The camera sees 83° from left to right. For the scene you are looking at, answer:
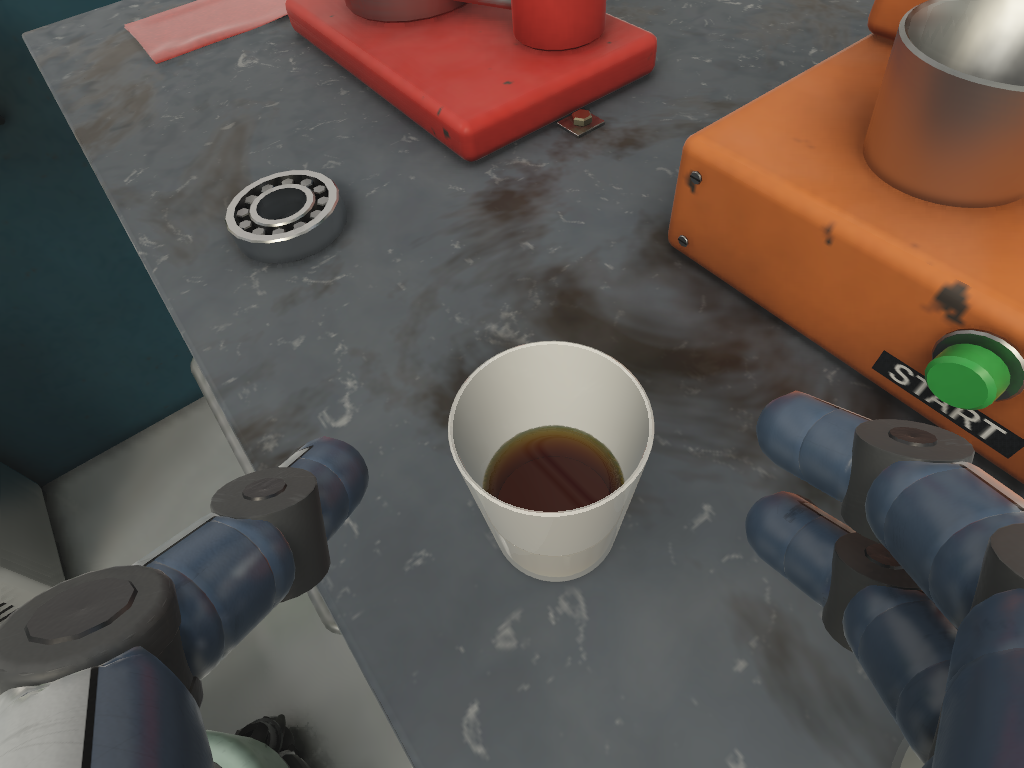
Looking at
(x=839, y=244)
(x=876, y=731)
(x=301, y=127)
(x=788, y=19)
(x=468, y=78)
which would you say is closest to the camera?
(x=876, y=731)

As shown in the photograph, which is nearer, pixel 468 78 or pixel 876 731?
pixel 876 731

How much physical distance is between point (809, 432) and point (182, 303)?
34.8 cm

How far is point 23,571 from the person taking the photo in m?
1.047

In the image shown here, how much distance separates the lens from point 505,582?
0.759 ft

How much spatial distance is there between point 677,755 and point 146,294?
131.1 centimetres

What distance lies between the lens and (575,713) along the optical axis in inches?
7.99

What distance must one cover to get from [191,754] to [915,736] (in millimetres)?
91

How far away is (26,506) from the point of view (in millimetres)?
1184

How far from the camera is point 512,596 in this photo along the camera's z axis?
0.228 metres

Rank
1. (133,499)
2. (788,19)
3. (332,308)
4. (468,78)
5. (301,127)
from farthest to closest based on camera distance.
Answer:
(133,499), (788,19), (301,127), (468,78), (332,308)

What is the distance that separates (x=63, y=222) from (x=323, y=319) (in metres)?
0.999

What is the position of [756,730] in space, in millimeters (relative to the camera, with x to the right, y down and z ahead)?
(83, 117, 196)

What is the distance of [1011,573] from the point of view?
0.202 feet

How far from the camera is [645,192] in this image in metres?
0.367

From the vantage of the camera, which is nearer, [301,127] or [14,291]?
[301,127]

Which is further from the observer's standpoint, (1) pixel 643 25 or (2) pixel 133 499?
(2) pixel 133 499

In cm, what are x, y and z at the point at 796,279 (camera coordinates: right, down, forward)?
(13.3, -4.9, 27.0)

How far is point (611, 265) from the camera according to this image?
0.331 meters

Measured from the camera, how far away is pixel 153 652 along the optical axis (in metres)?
0.074

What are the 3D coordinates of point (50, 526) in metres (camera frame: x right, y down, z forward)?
(-0.979, 0.302, 1.225)

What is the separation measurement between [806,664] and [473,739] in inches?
4.76

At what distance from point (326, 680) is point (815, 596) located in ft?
3.647
